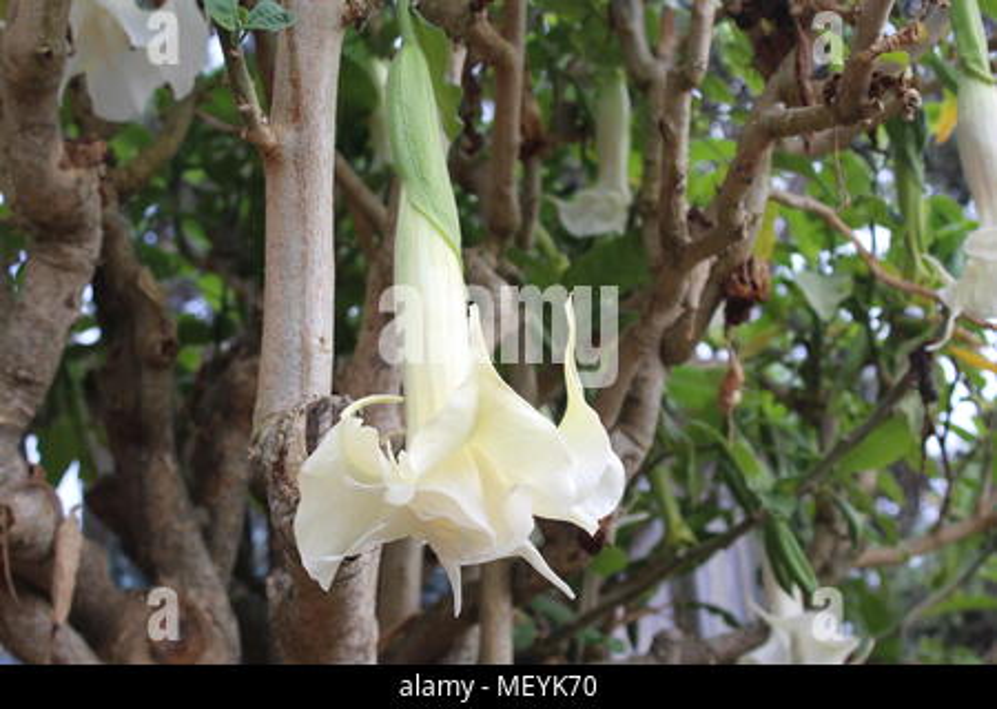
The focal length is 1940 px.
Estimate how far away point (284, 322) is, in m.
1.12
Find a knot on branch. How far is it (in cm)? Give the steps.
Pixel: (291, 453)
Edge pixels: (275, 530), (313, 399)
Apparent span = √((313 − 275)² + (530 − 399)²) = 136 px
Real span ≈ 7.7 cm
Distance from the camera = focal length × real span ÷ apparent span = 1940 × 7.7 ÷ 136 = 109.8 cm
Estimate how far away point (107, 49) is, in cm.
143.5
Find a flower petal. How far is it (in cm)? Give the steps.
Pixel: (588, 446)
Edge pixels: (566, 304), (597, 528)
Apparent span = √((597 − 566)² + (528 − 304)²) = 226 px
Real span ≈ 11.8 cm
Distance from the camera = focal length × real span ÷ apparent span = 1940 × 11.8 ÷ 226 = 101.3 cm
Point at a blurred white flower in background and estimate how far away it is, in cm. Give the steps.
Pixel: (798, 632)
Edge pixels: (756, 608), (847, 659)
Apparent span = √((847 − 756)² + (659 − 608)²) = 104 px
Real span ≈ 9.3 cm
Distance from the camera = focal length × real span ÷ apparent span = 1940 × 9.3 ÷ 104 = 173.5 cm
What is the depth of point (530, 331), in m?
1.61
